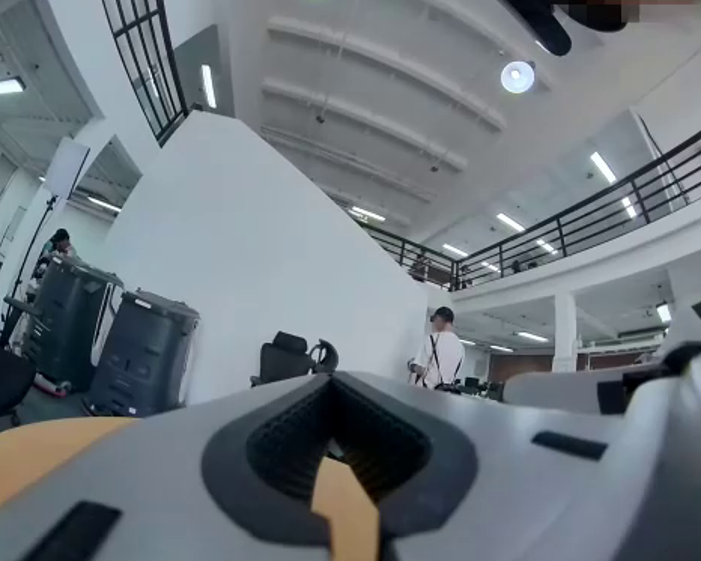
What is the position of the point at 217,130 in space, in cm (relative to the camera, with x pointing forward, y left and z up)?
(255.0, 189.9, 215.9)

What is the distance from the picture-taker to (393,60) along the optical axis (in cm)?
345.2

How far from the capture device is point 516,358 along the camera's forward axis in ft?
26.39

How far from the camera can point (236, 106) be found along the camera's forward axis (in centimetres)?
371.4

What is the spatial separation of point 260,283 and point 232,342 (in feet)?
2.25

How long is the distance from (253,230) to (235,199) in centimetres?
48.9

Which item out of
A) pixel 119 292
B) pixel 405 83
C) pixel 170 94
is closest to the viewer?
pixel 119 292

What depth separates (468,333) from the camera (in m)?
7.44

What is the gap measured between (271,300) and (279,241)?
694 millimetres

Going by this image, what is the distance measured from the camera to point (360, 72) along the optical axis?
12.974 feet

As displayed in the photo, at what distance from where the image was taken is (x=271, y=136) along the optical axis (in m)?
5.66

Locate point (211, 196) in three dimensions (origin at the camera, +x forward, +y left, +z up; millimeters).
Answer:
(2340, 1673, 1004)

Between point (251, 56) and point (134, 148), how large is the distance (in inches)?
135.96

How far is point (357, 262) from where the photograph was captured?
2.86 metres

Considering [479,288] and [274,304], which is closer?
[274,304]

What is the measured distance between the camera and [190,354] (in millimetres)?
1824

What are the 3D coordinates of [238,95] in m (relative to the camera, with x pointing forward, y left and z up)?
(3.553, 2.305, 3.878)

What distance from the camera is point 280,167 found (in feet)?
9.08

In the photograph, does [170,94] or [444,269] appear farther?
[444,269]

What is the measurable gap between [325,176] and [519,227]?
6.78m

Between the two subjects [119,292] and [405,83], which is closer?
[119,292]

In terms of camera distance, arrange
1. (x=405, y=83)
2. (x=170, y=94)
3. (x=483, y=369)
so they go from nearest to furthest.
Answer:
(x=170, y=94) < (x=405, y=83) < (x=483, y=369)

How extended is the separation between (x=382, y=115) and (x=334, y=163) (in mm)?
2147
